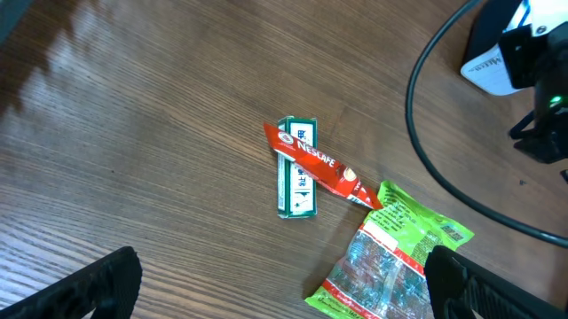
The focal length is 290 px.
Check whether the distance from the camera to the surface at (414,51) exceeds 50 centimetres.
no
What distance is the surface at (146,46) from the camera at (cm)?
26.0 centimetres
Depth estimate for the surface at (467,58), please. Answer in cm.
37.2 centimetres
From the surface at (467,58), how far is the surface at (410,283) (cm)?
29.2 centimetres
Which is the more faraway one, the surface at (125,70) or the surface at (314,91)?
the surface at (314,91)
